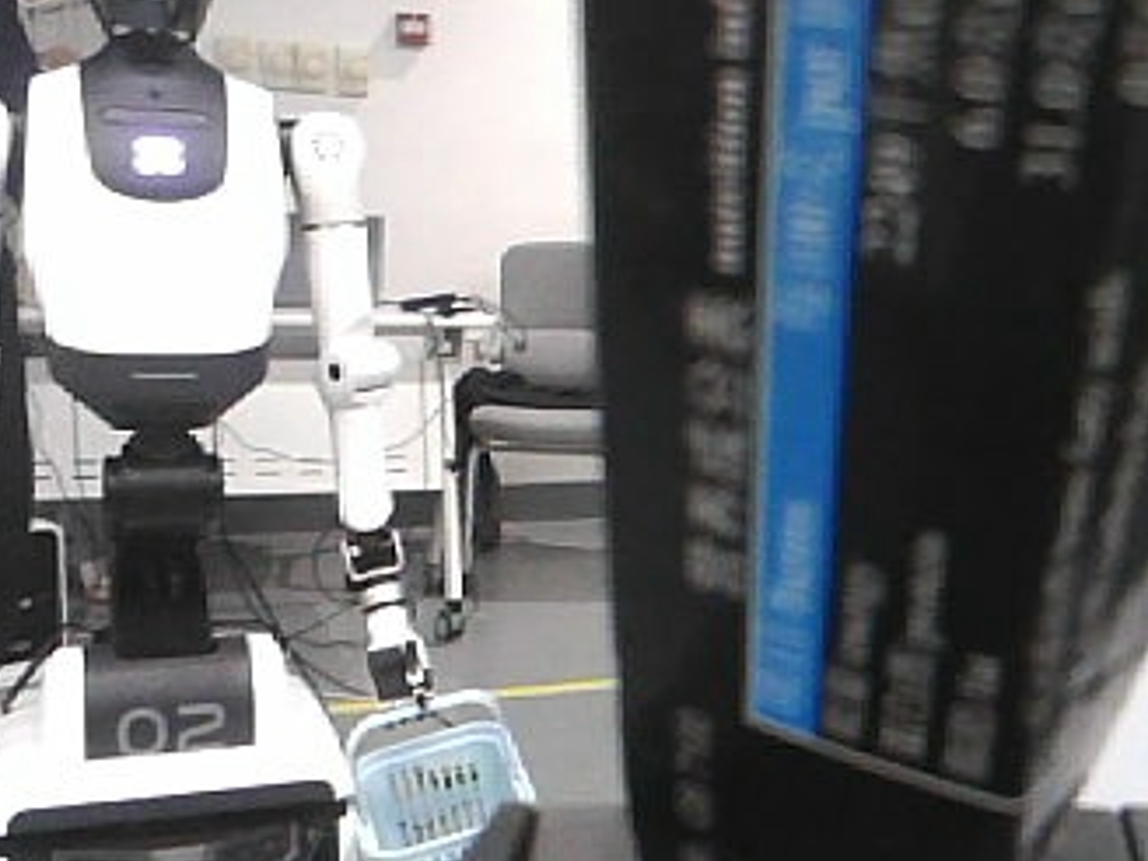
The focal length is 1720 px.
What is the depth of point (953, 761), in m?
0.07
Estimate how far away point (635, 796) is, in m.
0.09
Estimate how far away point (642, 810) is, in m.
0.09
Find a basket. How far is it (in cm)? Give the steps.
Position in the image: (446, 733)
Edges: (361, 830), (517, 751)
Span in the image = √((517 - 361)² + (830 - 751)²) = 175 px
Actual span ≈ 23.1 cm
Distance = focal length · actual span / span in the image = 1720 · 23.1 / 175 = 227.0 cm
